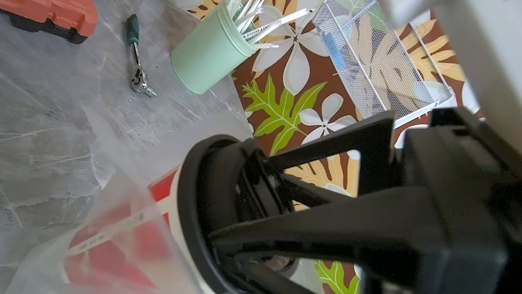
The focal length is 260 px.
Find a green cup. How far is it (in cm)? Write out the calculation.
Position in the image: (214, 49)
Opposite edges: (178, 76), (236, 29)
Size in pixels = √((236 - 178)² + (76 - 29)²) = 75 px
Real size ≈ 15.1 cm
Distance = focal length × real size / size in pixels = 260 × 15.1 / 75 = 52.3 cm
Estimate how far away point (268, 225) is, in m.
0.092
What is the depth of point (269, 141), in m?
0.765
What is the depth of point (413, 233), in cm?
6.1
